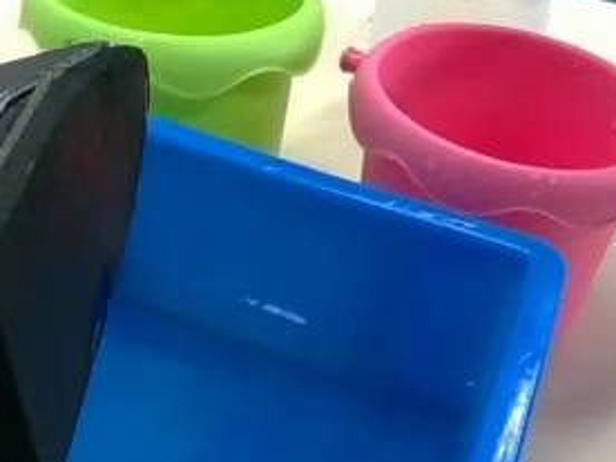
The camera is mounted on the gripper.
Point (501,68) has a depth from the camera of 326 mm.
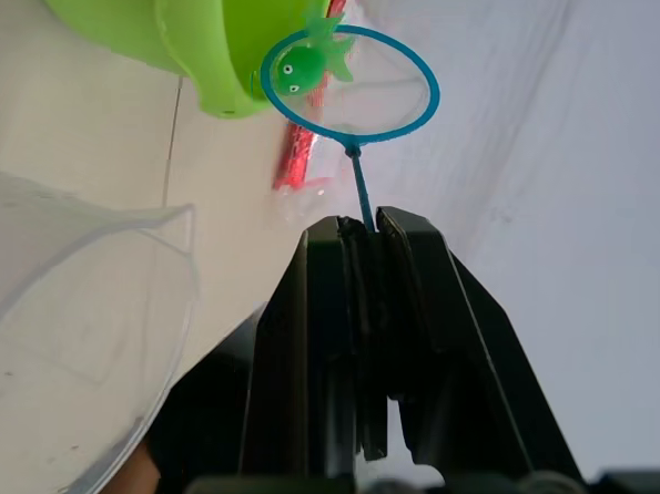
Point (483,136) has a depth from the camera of 657 mm.
